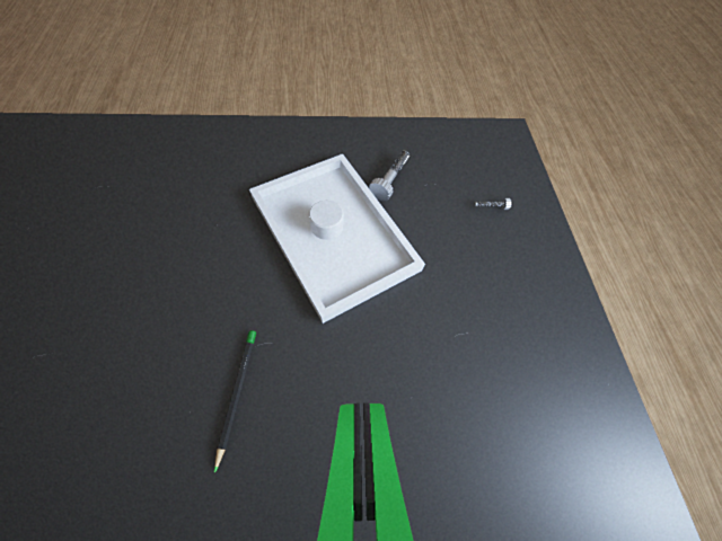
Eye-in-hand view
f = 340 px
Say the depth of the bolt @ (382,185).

40.8 cm

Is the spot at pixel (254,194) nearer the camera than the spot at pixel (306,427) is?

no

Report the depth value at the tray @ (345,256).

38.9 cm

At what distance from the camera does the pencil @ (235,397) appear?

30.9 cm

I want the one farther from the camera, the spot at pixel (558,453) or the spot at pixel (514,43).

the spot at pixel (514,43)

